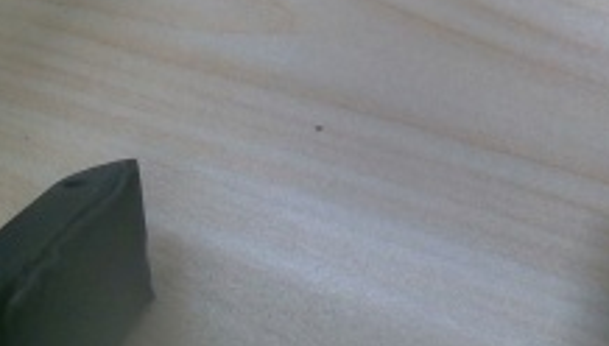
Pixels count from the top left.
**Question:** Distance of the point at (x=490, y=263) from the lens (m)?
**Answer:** Approx. 0.118 m

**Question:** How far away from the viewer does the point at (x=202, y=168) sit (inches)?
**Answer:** Approx. 5.3 in

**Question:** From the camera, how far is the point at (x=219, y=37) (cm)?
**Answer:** Approx. 14.9 cm

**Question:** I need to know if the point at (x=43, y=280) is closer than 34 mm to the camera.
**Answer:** No

